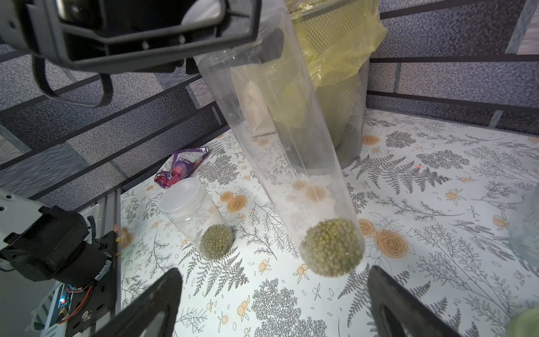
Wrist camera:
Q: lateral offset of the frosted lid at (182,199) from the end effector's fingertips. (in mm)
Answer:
left: 129
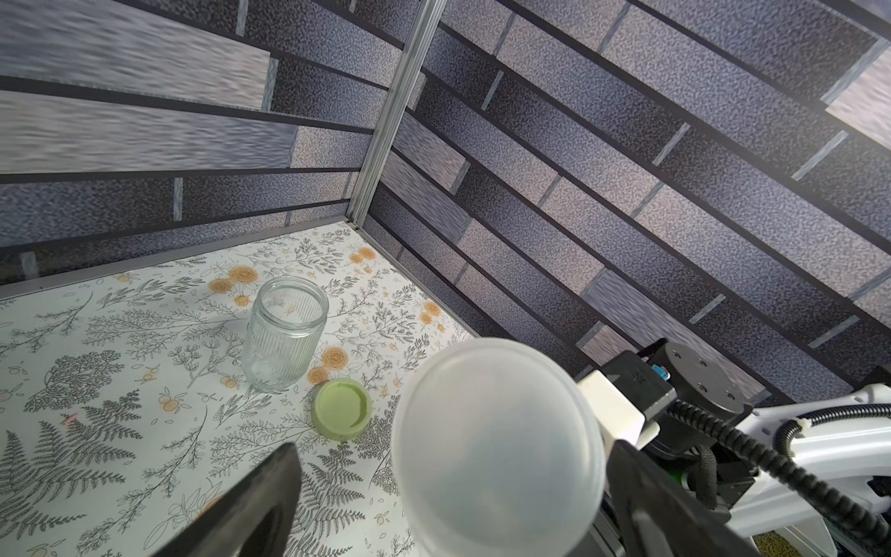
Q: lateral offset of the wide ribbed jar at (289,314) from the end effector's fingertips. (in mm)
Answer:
left: 180
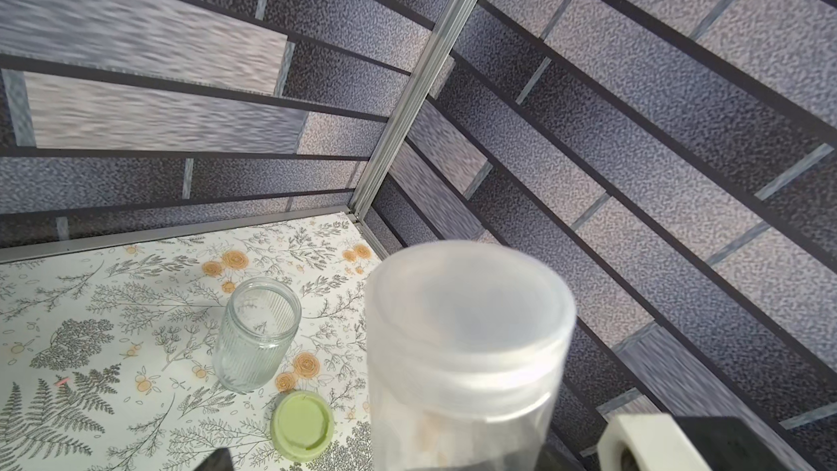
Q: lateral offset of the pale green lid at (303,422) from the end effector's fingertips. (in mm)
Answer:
left: 98
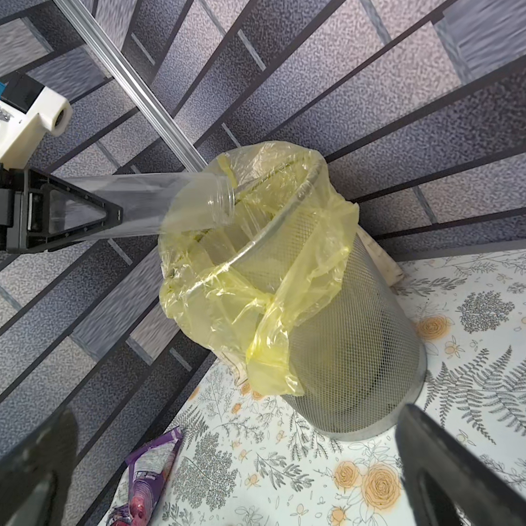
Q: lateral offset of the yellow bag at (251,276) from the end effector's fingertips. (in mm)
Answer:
right: 15
